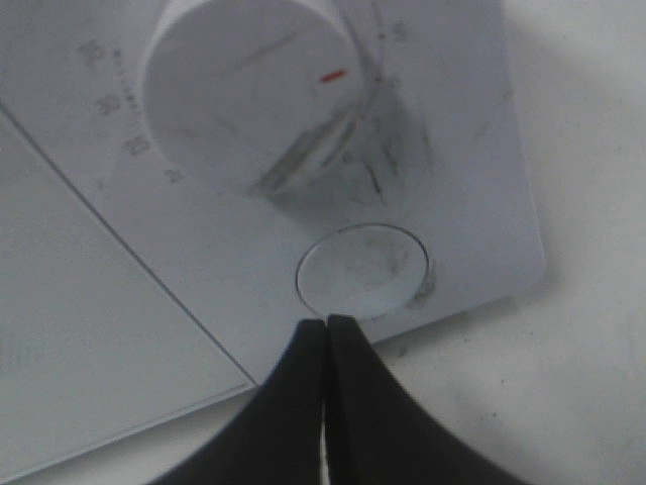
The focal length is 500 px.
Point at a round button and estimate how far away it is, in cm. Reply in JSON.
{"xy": [364, 267], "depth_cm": 13.4}
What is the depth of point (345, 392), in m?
0.08
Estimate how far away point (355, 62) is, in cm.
8.6
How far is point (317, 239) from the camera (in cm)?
12.6
